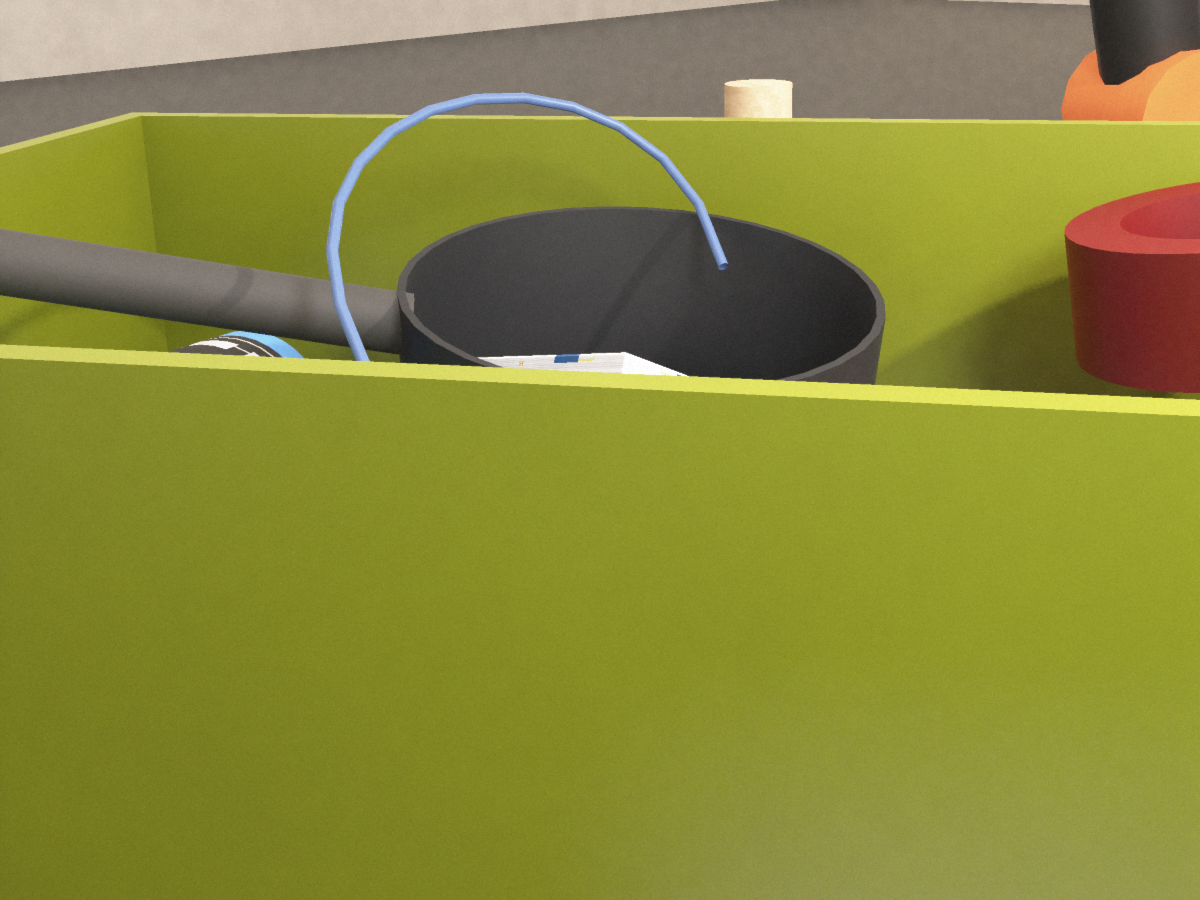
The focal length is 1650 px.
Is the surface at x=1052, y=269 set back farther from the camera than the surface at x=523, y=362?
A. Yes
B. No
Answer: A
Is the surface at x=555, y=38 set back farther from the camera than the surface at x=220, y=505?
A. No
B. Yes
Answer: B
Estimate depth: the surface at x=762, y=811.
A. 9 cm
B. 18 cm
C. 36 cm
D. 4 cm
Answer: C
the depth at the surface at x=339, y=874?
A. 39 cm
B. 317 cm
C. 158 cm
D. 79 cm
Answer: A
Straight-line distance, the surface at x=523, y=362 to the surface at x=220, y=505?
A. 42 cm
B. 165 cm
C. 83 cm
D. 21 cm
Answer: D
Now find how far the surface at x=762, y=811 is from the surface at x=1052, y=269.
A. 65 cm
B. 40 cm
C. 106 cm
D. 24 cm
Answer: B
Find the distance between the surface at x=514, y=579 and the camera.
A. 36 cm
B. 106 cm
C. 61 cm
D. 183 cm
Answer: A
